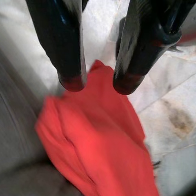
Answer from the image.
[request] Check: the surface at 160,108 nearer than 10 in to camera? (Y/N)
[reply] N
[request] How much extra distance from the camera does the surface at 14,115 have compared with the surface at 99,167 (inches)?
[reply] 2.2
[request] From where the camera is, is the surface at 36,169 the more distant one compared to the surface at 19,148? (Y/N)
[reply] N
[request] Depth to the pillow at 93,139, please. I need it in inches.
[reply] 7.4
[request] What distance separates the surface at 97,123 from the camera (inches)?
[reply] 8.2
[request] Depth estimate for the surface at 137,181, please. I need it in inches.
[reply] 9.0
